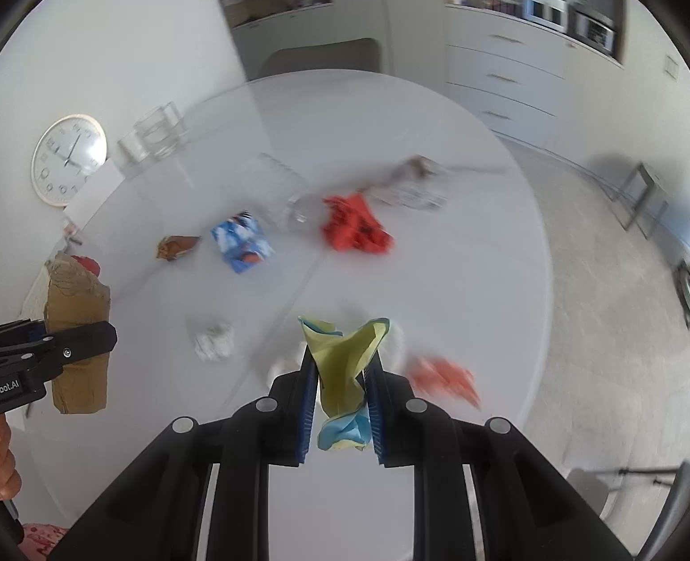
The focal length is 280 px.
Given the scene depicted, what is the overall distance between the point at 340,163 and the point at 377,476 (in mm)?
381

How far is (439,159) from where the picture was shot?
13.81 inches

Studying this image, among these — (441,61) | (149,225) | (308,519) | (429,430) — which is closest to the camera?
(429,430)

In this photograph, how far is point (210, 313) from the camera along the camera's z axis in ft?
0.900

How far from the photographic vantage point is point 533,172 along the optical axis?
4.443 feet

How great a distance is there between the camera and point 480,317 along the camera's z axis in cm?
23.1

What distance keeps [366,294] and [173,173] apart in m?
0.491

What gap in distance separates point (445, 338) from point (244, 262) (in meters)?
0.221

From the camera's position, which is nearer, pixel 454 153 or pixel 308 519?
pixel 308 519

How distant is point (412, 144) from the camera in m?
0.378

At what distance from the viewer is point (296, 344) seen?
24.4cm

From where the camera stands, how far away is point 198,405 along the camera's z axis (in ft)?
0.733

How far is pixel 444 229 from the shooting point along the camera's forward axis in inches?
11.29

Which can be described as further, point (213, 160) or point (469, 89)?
point (469, 89)

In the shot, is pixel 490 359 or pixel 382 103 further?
pixel 382 103

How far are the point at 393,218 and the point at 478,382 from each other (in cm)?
19.5

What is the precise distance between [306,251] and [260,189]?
8.8cm

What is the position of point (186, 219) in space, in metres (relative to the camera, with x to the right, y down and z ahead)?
(-0.244, -0.096, 0.369)

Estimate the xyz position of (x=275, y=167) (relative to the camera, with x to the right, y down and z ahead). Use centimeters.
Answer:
(-8.2, -13.3, 29.8)

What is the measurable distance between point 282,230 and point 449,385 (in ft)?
0.806

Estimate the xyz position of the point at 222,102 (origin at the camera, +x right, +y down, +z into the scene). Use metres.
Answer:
(-0.373, -0.548, 0.655)

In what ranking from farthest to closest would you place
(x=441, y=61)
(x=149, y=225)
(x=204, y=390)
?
(x=441, y=61) → (x=149, y=225) → (x=204, y=390)

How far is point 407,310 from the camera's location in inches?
9.68
